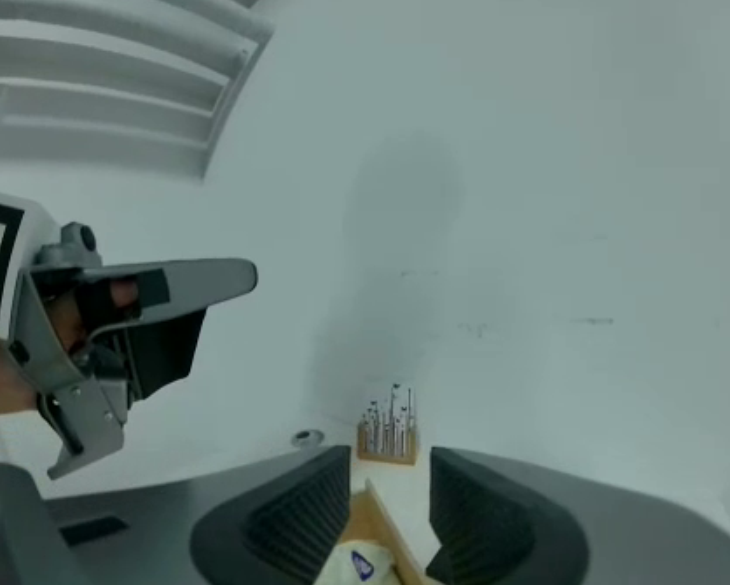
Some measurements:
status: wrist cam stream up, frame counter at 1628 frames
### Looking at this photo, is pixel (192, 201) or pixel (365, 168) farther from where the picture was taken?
pixel (192, 201)

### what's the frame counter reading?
It's at 1628 frames.

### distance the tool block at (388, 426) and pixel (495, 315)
0.245 meters

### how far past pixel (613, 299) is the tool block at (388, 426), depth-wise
0.161 meters

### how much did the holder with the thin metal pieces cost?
Can't tell its price from a photo.

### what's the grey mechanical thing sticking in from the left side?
It looks like another gripper with grey jaws, with part of a hand visible behind it.

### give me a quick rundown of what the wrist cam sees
Mostly a pale, scuffed white surface with dark gripper fingers at the bottom edge and a second grey gripper, apparently hand-held, coming in from the left. Near the bottom centre there's an orange-brown holder full of thin metallic pieces, and below it a tan tray or box with a white item in it. White slats or rails show at the top left.

